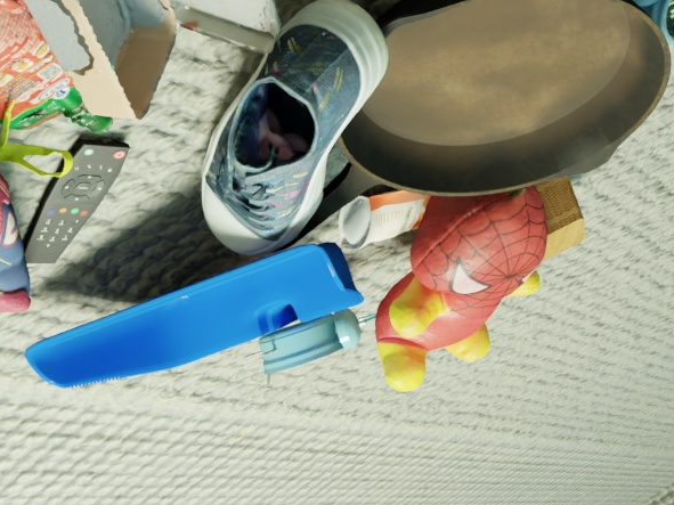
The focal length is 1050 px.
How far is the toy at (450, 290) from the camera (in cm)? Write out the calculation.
Endpoints: (507, 192), (415, 389)
Physical size: about 18.3 cm
Apparent size = sqrt((507 - 415)^2 + (389 - 192)^2) = 217 px
Distance from the camera = focal length * physical size / apparent size = 1050 * 18.3 / 217 = 88.5 cm
